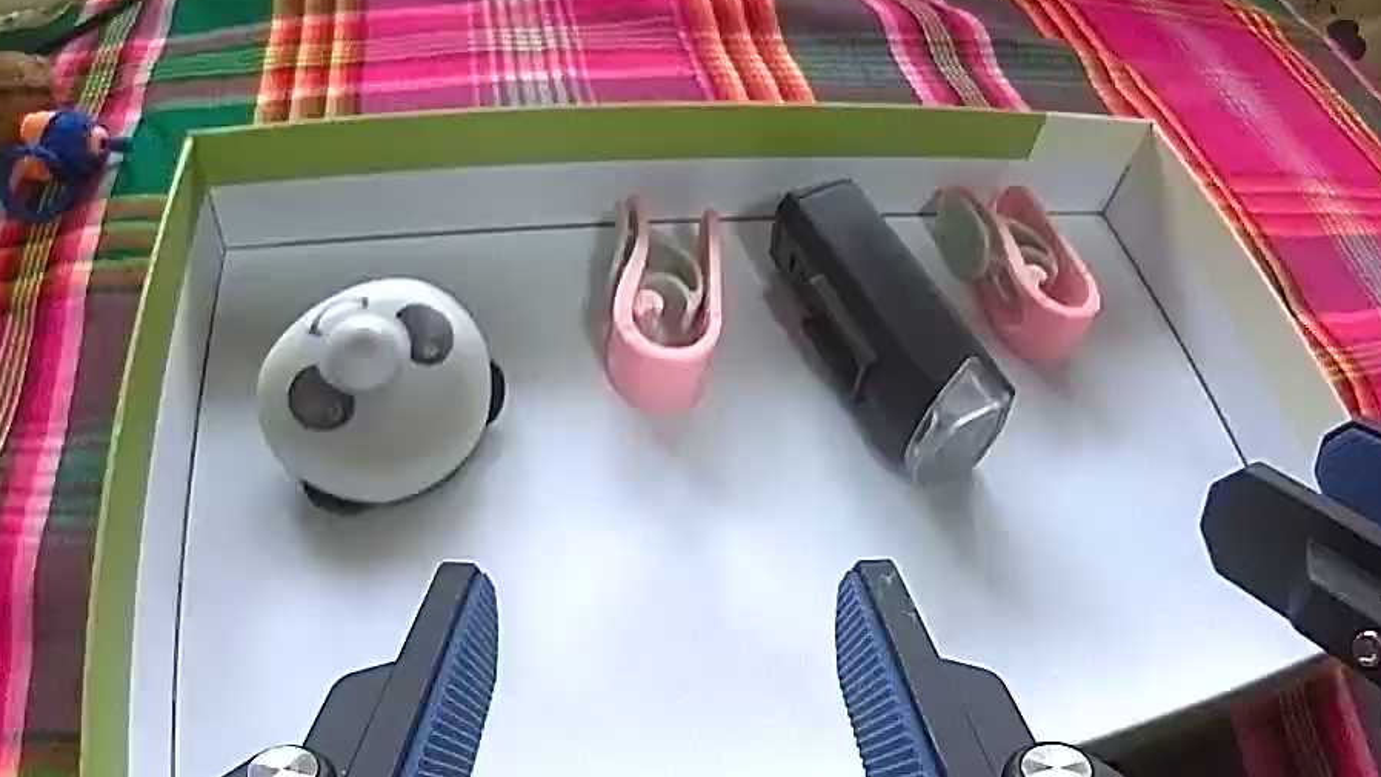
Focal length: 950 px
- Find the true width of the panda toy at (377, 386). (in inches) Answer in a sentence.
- The real-world width of the panda toy at (377, 386) is close to 1.8 in.
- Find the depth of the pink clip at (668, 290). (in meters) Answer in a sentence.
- The distance between the lens and the pink clip at (668, 290) is 0.194 m.
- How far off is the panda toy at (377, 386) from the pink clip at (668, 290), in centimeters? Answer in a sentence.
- The Euclidean distance from the pink clip at (668, 290) to the panda toy at (377, 386) measures 6.3 cm.
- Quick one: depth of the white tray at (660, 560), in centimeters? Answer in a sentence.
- The white tray at (660, 560) lies at roughly 17.1 cm from the camera.
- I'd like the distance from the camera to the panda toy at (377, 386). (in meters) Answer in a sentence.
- The panda toy at (377, 386) lies at roughly 0.165 m from the camera.
